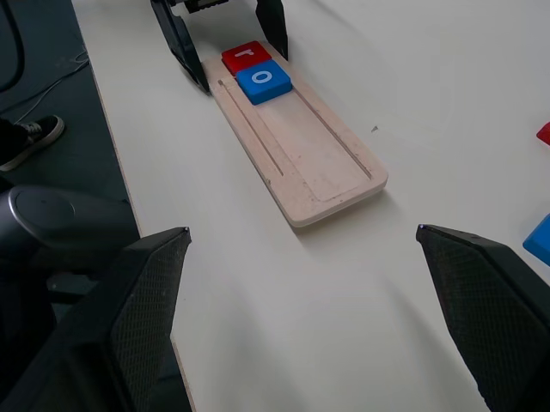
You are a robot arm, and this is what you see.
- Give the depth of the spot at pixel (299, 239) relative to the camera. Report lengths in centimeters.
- Approx. 20.0 cm.
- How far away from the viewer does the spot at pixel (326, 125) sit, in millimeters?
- Approx. 222 mm.
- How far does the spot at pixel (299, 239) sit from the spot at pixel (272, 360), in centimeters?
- Approx. 6.8 cm.
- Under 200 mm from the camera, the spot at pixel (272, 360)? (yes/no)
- Yes.
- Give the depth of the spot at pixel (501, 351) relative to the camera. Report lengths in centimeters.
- Approx. 6.7 cm.
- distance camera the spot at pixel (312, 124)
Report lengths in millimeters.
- Approx. 227 mm.
